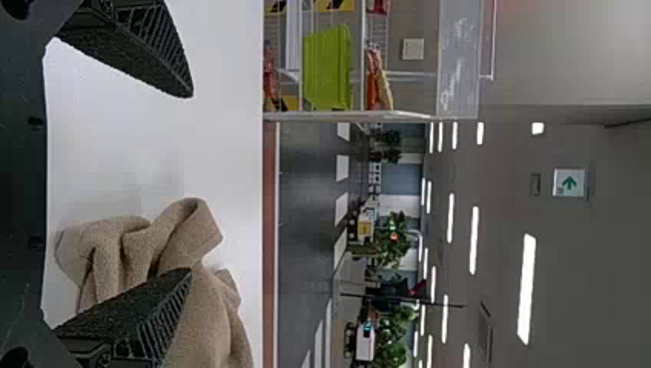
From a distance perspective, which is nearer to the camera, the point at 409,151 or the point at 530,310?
the point at 530,310

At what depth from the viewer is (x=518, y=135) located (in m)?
4.33

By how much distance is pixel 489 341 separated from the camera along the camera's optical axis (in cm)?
508.4

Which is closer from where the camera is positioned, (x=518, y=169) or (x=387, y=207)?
(x=518, y=169)

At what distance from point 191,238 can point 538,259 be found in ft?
13.72

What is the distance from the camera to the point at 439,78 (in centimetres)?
158.7

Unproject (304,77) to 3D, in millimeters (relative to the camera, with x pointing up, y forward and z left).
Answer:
(475, 1500, 94)

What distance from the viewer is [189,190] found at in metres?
0.41

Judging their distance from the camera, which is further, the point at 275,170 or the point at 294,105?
the point at 275,170

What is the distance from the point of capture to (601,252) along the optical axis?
2.60 meters

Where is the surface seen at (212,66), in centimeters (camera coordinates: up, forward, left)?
(15.8, 45.1, 15.4)

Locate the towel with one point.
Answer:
(208, 315)

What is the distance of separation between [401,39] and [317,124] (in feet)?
9.26

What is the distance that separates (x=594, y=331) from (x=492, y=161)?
319.8 centimetres

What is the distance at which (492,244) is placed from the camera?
206.17 inches

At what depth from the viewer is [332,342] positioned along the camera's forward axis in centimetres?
676.0

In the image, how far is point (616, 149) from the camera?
2.44m

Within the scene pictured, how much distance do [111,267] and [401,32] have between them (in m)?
2.12
